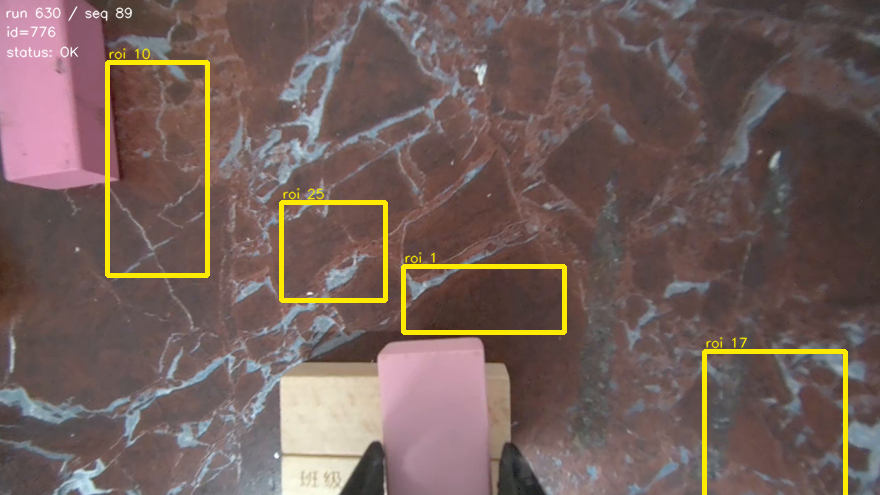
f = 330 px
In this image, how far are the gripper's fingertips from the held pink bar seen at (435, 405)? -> The held pink bar seen at (435, 405) is 0.018 meters away.
